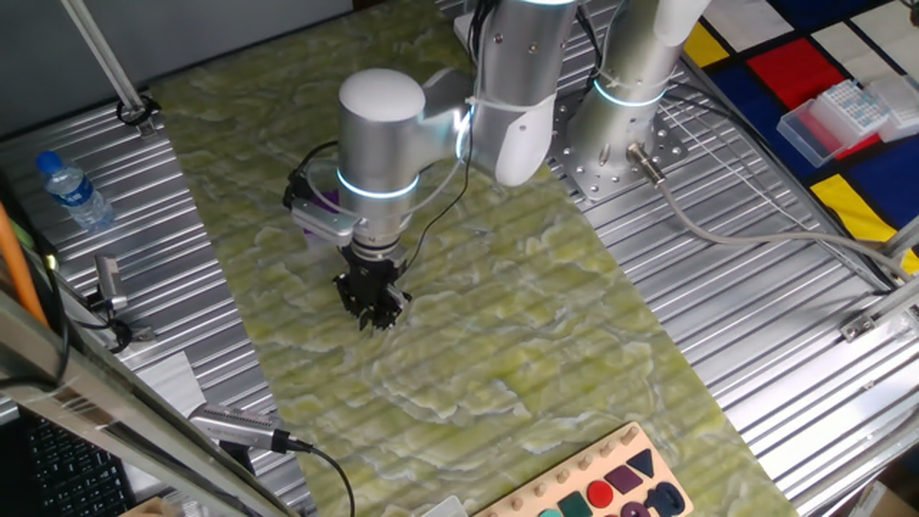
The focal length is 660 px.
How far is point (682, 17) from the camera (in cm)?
91.3
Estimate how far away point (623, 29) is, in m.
0.980
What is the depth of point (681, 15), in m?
0.904
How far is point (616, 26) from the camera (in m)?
0.997
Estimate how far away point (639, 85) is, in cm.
103.9
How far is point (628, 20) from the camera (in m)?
0.965
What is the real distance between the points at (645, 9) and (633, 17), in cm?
3.3
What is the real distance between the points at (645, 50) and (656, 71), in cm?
5.0
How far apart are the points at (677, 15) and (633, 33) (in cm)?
8.0
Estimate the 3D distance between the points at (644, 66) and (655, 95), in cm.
8.2
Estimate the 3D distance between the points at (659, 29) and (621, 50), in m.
0.080
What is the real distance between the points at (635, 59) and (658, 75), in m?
0.053
